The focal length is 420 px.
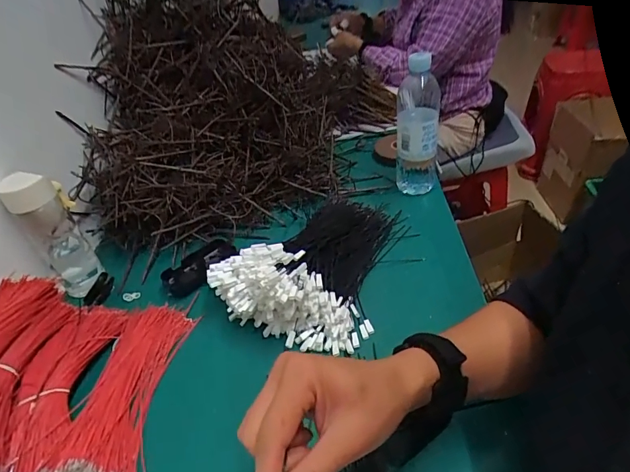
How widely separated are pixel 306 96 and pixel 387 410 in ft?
2.265

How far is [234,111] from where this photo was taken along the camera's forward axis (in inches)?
29.54

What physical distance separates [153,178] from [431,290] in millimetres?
447

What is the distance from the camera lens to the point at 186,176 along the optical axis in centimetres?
65.2

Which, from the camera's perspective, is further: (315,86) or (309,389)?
(315,86)

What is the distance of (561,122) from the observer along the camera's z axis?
174.4 centimetres

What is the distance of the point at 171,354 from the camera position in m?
0.519

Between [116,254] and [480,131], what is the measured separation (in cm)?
113.3

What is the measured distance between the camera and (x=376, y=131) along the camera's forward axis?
949mm

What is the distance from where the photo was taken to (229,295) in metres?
0.497

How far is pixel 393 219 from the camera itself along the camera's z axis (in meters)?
0.667

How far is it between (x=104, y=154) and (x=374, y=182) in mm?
460

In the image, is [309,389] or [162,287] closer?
[309,389]

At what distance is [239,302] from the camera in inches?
19.51

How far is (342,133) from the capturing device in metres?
0.967

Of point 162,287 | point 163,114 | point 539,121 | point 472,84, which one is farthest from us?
point 539,121

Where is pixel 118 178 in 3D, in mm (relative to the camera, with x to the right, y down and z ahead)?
(-299, -87, 634)

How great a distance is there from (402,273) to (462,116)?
0.867 metres

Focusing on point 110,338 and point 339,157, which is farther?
point 339,157

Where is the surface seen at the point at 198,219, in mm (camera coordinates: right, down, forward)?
(-186, -26, 669)

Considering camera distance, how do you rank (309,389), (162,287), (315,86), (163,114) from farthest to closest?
(315,86)
(163,114)
(162,287)
(309,389)

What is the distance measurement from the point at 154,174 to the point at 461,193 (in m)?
1.033

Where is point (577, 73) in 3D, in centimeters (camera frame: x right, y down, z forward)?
(120.6, -74.7, 191.7)
